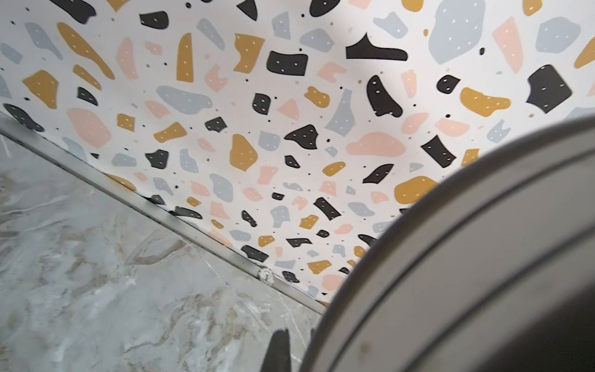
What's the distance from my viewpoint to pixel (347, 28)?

About 300 mm

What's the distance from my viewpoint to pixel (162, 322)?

About 451 mm

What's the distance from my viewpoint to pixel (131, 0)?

About 303 mm

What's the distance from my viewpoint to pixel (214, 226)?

About 564 mm

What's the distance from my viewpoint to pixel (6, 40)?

About 350 mm

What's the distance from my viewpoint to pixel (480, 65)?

About 312 mm

